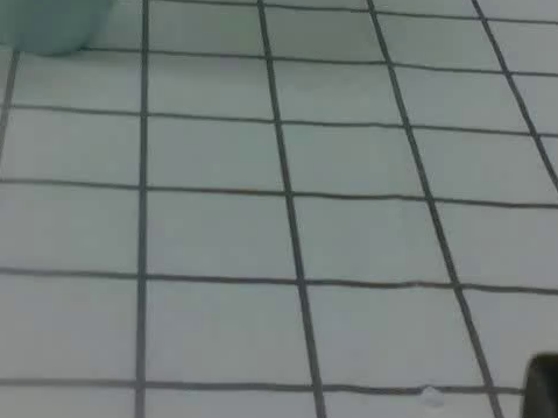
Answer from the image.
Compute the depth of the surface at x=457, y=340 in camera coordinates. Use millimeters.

About 310 mm.

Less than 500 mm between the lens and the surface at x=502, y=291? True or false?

True.

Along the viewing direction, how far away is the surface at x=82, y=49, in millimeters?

About 397 mm.

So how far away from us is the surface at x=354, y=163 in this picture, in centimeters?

About 36.5 cm.

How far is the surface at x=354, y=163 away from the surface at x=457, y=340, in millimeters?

About 82 mm.

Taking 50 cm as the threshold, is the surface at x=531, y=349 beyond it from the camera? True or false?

False.

